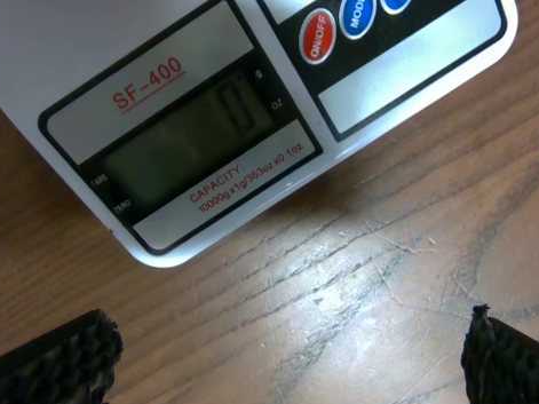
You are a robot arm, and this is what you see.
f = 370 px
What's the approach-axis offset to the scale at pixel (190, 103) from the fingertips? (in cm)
about 4.5 cm
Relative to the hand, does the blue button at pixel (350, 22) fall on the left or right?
right
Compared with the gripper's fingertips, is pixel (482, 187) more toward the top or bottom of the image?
top
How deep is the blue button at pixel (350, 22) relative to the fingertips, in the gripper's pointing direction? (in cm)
about 5.6 cm
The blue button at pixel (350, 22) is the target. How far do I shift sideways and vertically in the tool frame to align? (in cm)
right by 1.8 cm, then up by 7.3 cm
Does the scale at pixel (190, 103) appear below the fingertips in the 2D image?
no
